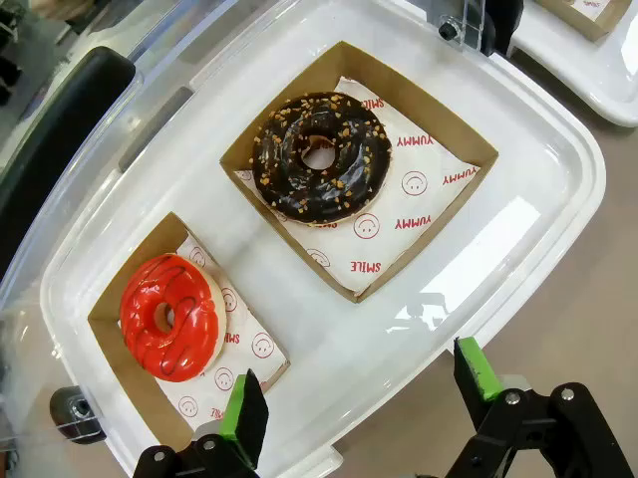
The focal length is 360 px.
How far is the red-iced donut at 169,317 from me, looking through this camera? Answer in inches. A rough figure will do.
Close to 10 inches.

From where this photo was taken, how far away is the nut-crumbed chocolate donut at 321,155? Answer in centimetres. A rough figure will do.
Depth: 25 centimetres.

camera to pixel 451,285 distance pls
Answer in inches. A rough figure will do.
9 inches from the camera.

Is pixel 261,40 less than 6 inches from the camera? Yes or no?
no

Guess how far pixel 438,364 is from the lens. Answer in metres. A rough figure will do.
Depth: 0.23 metres.

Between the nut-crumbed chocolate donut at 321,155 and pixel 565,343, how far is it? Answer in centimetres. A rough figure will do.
About 23 centimetres.

